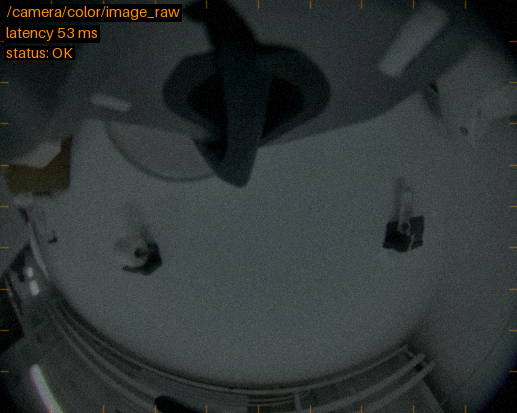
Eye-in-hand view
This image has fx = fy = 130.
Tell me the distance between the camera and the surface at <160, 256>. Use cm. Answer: 44.7
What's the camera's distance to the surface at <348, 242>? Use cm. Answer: 43.5
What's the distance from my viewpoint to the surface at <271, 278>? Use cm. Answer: 45.2
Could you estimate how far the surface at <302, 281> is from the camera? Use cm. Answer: 45.3
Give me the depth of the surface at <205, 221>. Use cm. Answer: 42.8
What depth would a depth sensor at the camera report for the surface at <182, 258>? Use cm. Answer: 44.7
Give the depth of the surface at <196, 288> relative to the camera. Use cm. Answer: 46.3
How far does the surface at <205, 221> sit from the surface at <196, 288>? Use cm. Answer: 30.1
